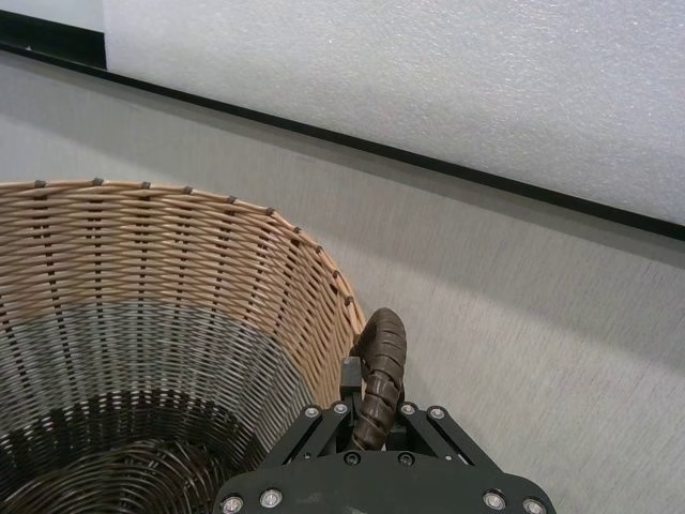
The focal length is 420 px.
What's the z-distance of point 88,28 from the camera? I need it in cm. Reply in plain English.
It's about 57.2 centimetres away.
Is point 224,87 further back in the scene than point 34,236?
Yes
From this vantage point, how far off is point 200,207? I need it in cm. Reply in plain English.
41.0 centimetres from the camera.
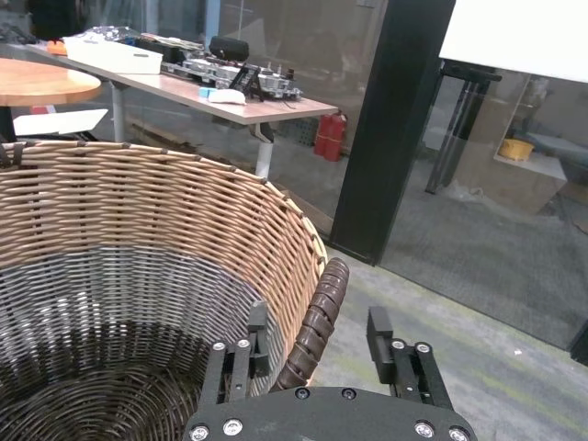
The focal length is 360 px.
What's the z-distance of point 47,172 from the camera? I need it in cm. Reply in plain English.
It's about 35.3 centimetres away.
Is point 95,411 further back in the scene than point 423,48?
No
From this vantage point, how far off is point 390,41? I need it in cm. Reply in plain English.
151.9 centimetres from the camera.
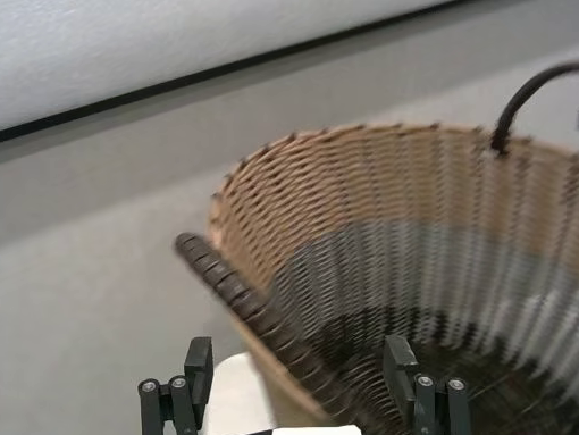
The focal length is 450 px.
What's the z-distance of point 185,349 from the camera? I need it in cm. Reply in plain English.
It's about 66.6 centimetres away.
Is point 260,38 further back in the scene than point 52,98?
Yes
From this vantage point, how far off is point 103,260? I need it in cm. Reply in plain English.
55.4 centimetres from the camera.
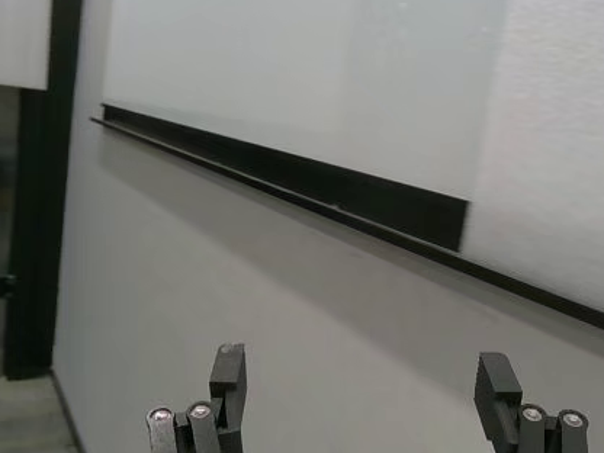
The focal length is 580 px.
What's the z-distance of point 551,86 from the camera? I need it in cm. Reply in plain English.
It's about 36.6 centimetres away.
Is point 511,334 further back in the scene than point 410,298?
No
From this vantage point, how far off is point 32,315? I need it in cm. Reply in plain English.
204.7 centimetres from the camera.
